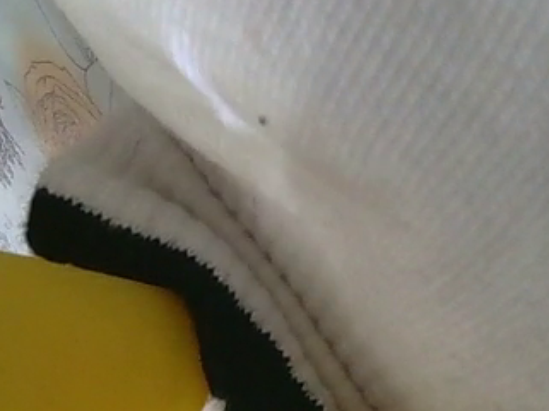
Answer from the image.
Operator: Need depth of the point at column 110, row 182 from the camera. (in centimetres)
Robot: 9.0 centimetres.
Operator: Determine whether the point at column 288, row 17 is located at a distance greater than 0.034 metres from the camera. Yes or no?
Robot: Yes.
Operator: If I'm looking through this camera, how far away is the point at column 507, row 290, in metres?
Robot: 0.060 metres.
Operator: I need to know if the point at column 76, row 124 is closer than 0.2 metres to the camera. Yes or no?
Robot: Yes.
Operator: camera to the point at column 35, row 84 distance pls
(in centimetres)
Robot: 13.5 centimetres.
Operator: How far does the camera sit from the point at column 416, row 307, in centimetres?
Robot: 6.8 centimetres.
